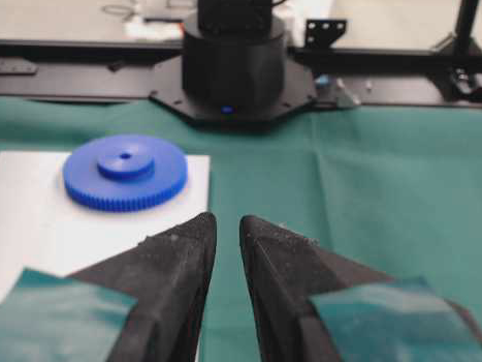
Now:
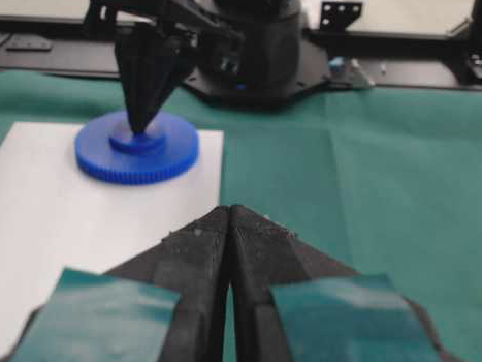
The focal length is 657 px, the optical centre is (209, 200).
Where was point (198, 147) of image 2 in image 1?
[186, 172]
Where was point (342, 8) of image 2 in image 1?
[326, 26]
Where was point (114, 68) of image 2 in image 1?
[99, 92]
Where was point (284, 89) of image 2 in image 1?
[269, 111]
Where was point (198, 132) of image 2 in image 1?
[186, 157]
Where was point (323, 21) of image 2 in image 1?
[308, 39]
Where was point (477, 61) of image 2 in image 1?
[462, 76]
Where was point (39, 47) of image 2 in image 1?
[24, 71]
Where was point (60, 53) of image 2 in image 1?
[45, 77]
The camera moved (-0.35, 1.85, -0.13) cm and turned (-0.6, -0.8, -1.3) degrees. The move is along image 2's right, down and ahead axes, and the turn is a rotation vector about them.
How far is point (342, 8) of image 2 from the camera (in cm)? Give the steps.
In image 1: (326, 26)
Lens distortion: small
Without the rotation = (326, 26) rotated by (0.6, 0.8, 1.3) degrees = (340, 21)
Shift in y = 21 - 8 = 13 px
Pixels from centre = 21 - 200 = -179 px
Depth = (focal length × move down - pixels from centre × move ahead) / shift = (657 × 1.85 - (-179) × (-0.13)) / 13 = (1215.45 - 23.27) / 13 = 1192.18 / 13 = 91.7 cm
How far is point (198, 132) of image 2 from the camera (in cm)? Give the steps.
In image 1: (186, 157)
Lens distortion: small
Without the rotation = (186, 157) rotated by (0.6, 0.8, 1.3) degrees = (196, 150)
Shift in y = 150 - 132 = 18 px
Pixels from centre = 150 - 200 = -50 px
Depth = (focal length × move down - pixels from centre × move ahead) / shift = (657 × 1.85 - (-50) × (-0.13)) / 18 = (1215.45 - 6.5) / 18 = 1208.95 / 18 = 67.2 cm
